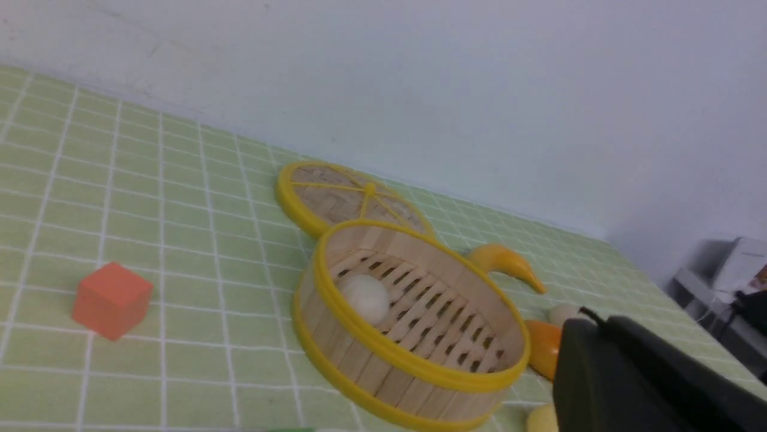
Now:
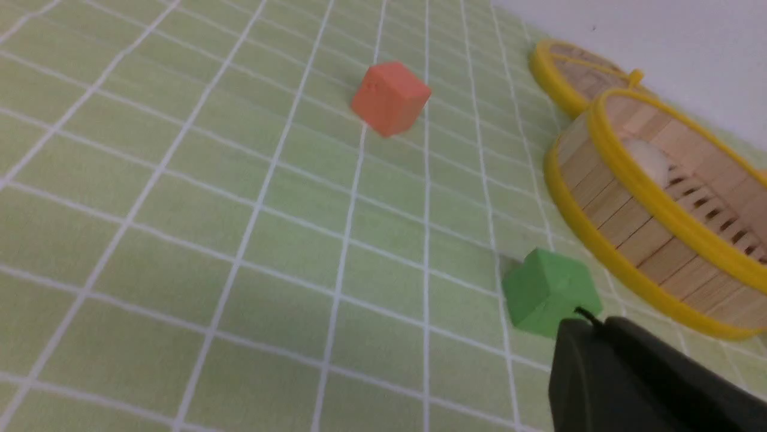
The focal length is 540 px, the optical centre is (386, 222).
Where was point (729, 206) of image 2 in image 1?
[459, 293]
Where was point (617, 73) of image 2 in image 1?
[355, 187]
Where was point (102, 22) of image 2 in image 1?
out of view
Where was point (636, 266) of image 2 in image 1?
[374, 395]
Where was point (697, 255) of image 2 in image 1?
[414, 378]
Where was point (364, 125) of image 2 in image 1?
[90, 334]
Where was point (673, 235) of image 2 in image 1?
[392, 365]
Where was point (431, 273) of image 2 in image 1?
out of view
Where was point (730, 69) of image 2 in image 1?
[452, 154]
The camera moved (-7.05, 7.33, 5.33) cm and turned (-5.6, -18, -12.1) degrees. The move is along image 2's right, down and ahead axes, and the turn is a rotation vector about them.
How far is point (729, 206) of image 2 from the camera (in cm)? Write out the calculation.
In image 1: (459, 293)
Lens distortion: small
With the camera's turn undone = (459, 293) rotated by (5.6, 18, 12.1) degrees = (630, 278)
Parallax in x = 630 - 729 = -99 px
Pixels from centre = 630 - 386 = 244 px
Depth = (focal length * move right - pixels from centre * move ahead) / parallax = (540 * (-7.05) - 244 * 5.33) / (-99) = (-3807 - 1300.52) / (-99) = -5107.52 / (-99) = 51.6 cm
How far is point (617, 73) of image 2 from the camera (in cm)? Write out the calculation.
In image 1: (355, 187)
Lens distortion: small
With the camera's turn undone = (355, 187) rotated by (5.6, 18, 12.1) degrees = (542, 144)
Parallax in x = 542 - 617 = -75 px
Pixels from centre = 542 - 386 = 156 px
Depth = (focal length * move right - pixels from centre * move ahead) / parallax = (540 * (-7.05) - 156 * 5.33) / (-75) = (-3807 - 831.48) / (-75) = -4638.48 / (-75) = 61.8 cm
